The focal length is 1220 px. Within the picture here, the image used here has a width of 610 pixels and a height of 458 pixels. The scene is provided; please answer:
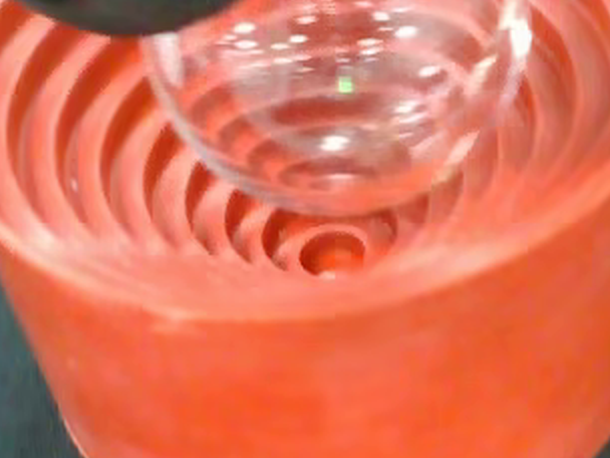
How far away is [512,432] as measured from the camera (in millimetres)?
148

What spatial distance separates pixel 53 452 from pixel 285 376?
60mm

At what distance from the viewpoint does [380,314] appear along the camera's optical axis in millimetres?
126

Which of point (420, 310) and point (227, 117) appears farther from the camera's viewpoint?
point (227, 117)

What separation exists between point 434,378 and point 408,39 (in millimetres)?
42

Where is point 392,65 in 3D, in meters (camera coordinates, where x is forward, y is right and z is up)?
(0.151, 0.011, 0.020)

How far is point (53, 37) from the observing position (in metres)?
0.172

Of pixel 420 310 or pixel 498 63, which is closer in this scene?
pixel 420 310

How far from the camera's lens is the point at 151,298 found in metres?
0.130

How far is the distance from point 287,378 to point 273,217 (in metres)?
0.040

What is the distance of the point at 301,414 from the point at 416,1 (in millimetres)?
51

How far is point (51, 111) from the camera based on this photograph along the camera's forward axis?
0.167m

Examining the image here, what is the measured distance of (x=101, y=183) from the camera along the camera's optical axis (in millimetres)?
164

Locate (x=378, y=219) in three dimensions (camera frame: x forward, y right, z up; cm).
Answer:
(16.3, 1.0, 0.1)

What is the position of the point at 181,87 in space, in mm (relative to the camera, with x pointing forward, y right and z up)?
(154, -15, 18)

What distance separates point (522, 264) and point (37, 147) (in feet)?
0.224

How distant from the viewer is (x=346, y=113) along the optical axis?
0.152 metres

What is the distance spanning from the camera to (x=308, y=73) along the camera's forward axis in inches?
5.97

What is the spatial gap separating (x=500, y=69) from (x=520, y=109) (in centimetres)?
1.5

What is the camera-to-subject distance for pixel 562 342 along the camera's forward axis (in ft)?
0.466

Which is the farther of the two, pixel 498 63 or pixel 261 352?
pixel 498 63
